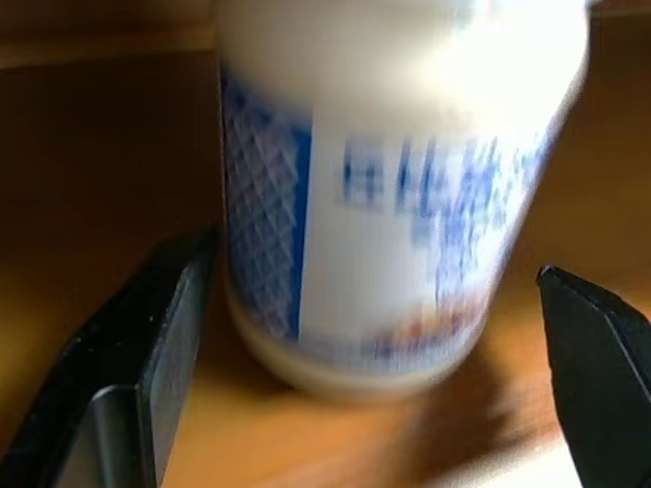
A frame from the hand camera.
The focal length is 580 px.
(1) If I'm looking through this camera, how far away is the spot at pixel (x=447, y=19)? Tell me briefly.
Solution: From the viewpoint of this photo, the spot at pixel (x=447, y=19) is 6.5 cm away.
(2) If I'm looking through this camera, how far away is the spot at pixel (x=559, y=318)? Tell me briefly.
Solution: From the viewpoint of this photo, the spot at pixel (x=559, y=318) is 10.4 cm away.
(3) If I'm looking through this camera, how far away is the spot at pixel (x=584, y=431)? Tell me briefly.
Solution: From the viewpoint of this photo, the spot at pixel (x=584, y=431) is 9.4 cm away.
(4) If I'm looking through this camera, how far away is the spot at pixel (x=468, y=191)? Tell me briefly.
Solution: From the viewpoint of this photo, the spot at pixel (x=468, y=191) is 8.0 cm away.
